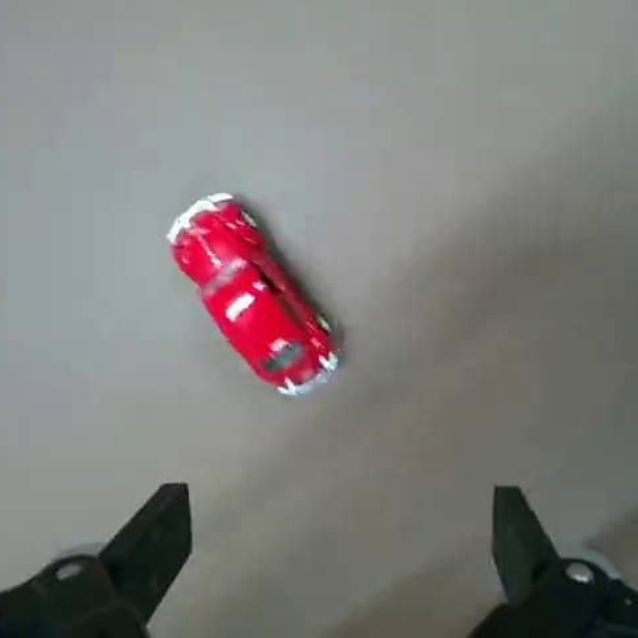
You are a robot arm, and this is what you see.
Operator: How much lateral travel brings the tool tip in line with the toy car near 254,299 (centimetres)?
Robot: 5.3 left
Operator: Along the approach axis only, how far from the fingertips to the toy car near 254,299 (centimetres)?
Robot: 11.1
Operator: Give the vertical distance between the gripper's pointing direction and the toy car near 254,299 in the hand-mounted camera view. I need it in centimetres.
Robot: 5.0 up
